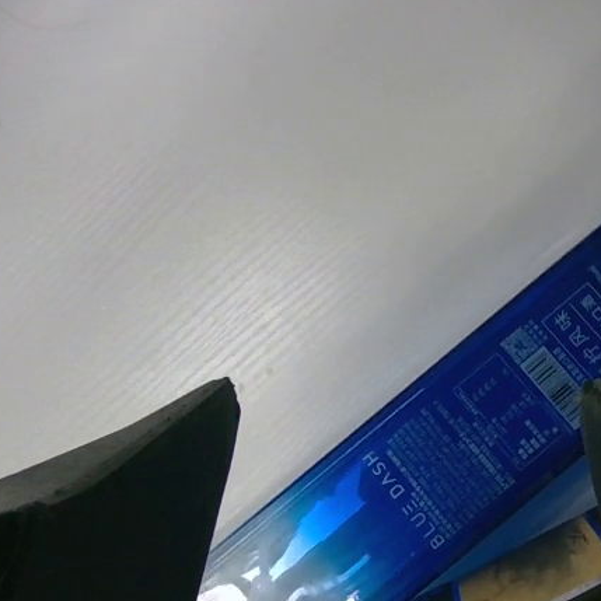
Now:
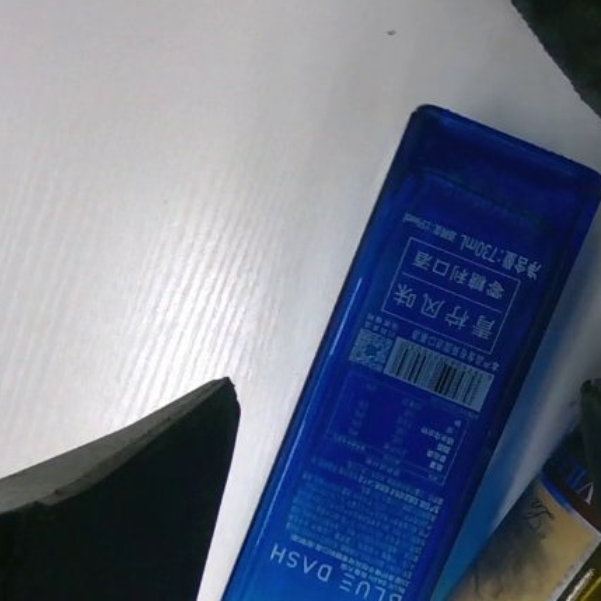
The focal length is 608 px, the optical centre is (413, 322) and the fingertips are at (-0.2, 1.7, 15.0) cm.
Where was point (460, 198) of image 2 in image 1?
out of view
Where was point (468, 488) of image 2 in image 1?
[536, 485]
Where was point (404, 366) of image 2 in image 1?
[536, 369]
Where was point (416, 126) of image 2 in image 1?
out of view
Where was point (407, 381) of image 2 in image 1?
[533, 381]
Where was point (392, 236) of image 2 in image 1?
[574, 275]
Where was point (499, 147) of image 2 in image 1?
out of view
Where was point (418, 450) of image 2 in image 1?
[515, 435]
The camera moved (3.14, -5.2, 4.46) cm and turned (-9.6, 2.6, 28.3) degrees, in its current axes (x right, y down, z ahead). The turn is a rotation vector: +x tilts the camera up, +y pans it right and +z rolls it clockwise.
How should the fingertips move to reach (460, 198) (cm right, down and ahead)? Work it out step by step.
In image 1: out of view, so can't triangulate
Depth by eye ≈ 17.1 cm
Right of the camera = (x − centre x) × depth / focal length = (460 − 413) × 17.1 / 608 = 1.3 cm
Down from the camera = (y − centre y) × depth / focal length = (198 − 322) × 17.1 / 608 = -3.5 cm
Offset = (right, down, depth) − fingertips = (1.3, -3.5, 17.1) − (-0.2, 1.7, 15.0) = (1.5, -5.2, 2.1) cm
Is that point where the fingertips would close? no
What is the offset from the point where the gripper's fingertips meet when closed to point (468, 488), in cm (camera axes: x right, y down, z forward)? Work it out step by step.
In image 1: (536, 485)
Lens distortion: small
With the camera's turn undone = (536, 485) rotated by (9.6, -2.6, -28.3) degrees = (542, 314)
Shift in y = 314 − 488 = -174 px
Pixels from centre = 314 − 322 = -8 px
Depth = (focal length × move down − pixels from centre × move ahead) / shift = (608 × (-5.2) − (-8) × 4.46) / (-174) = (-3161.6 − (-35.68)) / (-174) = -3125.92 / (-174) = 18.0 cm
Right of the camera = (x − centre x) × depth / focal length = (468 − 413) × 18.0 / 608 = 1.6 cm
Down from the camera = (y − centre y) × depth / focal length = (488 − 322) × 18.0 / 608 = 4.9 cm
Offset = (right, down, depth) − fingertips = (1.6, 4.9, 18.0) − (-0.2, 1.7, 15.0) = (1.8, 3.2, 3.0) cm
Is that point where the fingertips would close? no
